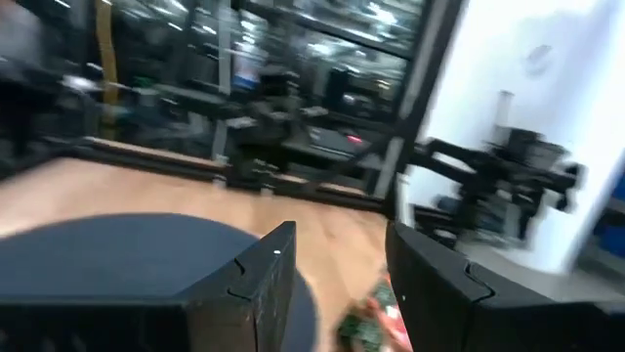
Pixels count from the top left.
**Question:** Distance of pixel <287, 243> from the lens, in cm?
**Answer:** 8.3 cm

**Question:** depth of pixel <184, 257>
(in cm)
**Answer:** 42.7 cm

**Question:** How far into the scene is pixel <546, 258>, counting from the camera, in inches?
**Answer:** 123.8 in

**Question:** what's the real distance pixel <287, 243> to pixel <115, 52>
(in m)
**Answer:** 3.561 m

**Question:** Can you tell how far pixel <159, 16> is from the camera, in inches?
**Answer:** 114.3 in

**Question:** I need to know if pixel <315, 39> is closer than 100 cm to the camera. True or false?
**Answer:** False

